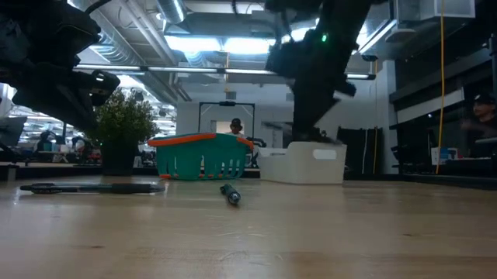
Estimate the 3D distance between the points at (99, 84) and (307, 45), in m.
0.31
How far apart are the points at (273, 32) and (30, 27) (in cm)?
28.2
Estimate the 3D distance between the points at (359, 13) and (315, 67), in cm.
10.6
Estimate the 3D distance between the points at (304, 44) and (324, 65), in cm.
4.2
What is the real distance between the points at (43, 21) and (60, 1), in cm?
2.8
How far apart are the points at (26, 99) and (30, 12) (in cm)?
16.6
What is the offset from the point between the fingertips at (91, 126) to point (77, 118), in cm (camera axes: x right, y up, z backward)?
-1.1, 0.9, 0.7
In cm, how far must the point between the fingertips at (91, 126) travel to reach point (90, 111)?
1.9
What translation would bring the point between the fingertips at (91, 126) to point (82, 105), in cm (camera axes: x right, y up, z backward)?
-1.4, 2.5, -0.6
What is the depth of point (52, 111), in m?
0.28
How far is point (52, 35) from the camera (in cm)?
27.8
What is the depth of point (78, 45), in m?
0.31
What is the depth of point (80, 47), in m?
0.32
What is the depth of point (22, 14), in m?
0.31
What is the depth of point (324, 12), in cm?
32.2
